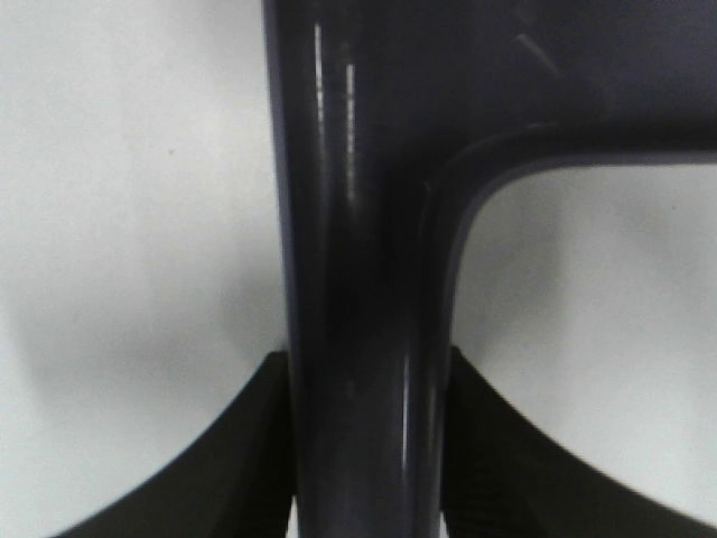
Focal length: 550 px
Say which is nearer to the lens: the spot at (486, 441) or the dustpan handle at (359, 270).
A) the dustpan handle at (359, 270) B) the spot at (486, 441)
B) the spot at (486, 441)
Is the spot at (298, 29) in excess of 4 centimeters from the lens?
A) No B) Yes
B) Yes
